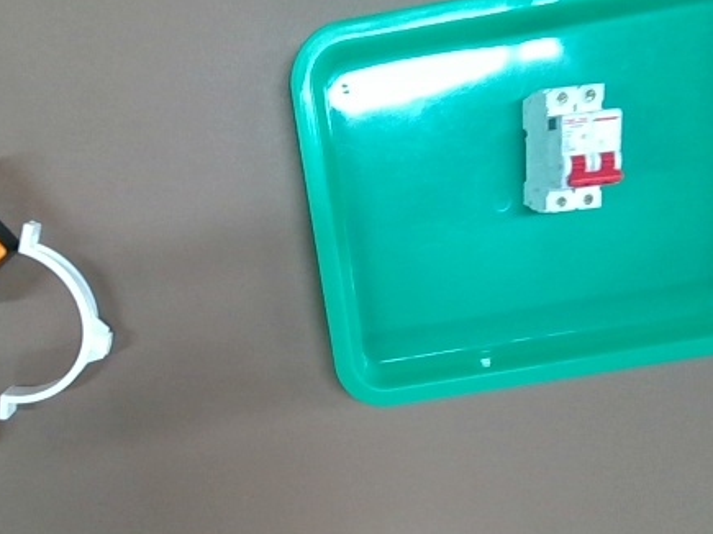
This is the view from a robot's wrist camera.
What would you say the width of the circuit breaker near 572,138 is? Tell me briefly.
Roughly 6.0 cm.
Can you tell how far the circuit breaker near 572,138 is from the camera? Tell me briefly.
Depth: 38.0 cm.
